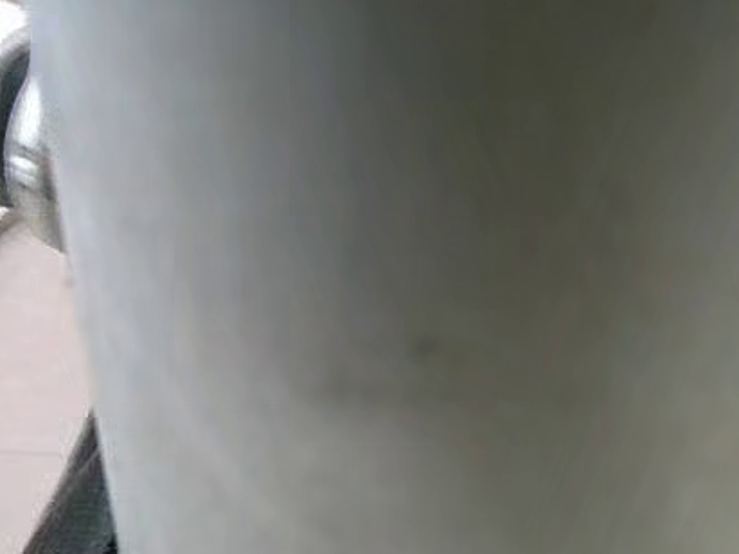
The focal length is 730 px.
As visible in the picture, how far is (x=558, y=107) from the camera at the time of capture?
0.136ft

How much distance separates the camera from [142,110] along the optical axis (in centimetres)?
4.5

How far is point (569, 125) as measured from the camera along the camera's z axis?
0.042 meters

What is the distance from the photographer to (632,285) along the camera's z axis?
0.046 m

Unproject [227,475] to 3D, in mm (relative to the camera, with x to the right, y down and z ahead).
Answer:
(-10, 15, 52)

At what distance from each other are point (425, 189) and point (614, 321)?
0.048ft

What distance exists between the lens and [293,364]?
4.8 centimetres

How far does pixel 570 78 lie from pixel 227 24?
1.9 cm

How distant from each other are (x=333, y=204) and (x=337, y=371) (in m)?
0.011

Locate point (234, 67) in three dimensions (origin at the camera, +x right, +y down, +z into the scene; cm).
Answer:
(-0.8, -1.2, 4.2)

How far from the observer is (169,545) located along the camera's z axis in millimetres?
57

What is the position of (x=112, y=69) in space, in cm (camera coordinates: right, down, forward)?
(-1.6, -1.3, 4.5)

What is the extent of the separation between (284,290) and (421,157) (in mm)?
12

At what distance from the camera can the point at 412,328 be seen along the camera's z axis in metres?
0.046

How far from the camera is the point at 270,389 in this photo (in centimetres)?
4.9

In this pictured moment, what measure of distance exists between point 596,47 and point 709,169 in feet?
0.034

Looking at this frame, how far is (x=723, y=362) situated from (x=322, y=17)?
0.034m

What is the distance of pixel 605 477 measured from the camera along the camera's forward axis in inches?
2.01
